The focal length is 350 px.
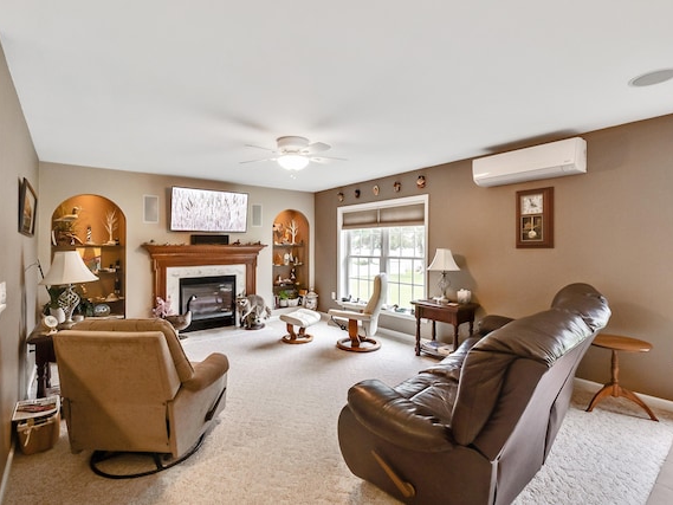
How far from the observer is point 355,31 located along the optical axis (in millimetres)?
1775

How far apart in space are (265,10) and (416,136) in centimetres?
217

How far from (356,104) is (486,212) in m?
2.29

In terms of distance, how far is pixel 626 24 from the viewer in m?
1.71

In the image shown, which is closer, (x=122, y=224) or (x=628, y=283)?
(x=628, y=283)

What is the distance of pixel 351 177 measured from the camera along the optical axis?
5519mm

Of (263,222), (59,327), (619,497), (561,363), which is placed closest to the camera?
(561,363)

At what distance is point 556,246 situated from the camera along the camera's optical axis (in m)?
3.57

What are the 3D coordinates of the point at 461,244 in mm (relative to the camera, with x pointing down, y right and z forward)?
(-104, 1577, 4450)

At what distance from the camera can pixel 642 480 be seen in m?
2.08

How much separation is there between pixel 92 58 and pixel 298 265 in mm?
5189

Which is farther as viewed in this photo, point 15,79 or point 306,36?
point 15,79

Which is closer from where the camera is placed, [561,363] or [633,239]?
[561,363]

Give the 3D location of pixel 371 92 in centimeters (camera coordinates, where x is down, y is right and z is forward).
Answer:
(-112, 25, 248)

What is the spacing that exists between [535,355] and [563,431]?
1954 millimetres

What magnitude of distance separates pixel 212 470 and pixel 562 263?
11.6 feet

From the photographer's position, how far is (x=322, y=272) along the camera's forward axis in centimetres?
673

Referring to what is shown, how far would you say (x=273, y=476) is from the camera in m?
2.14

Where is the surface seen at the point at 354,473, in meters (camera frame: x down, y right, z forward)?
(1.28, 0.10, 2.05)

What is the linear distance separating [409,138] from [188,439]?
3139 mm

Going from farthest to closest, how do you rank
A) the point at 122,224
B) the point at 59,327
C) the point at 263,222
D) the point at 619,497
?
the point at 263,222
the point at 122,224
the point at 59,327
the point at 619,497

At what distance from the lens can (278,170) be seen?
16.3ft

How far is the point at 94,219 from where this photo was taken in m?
5.21
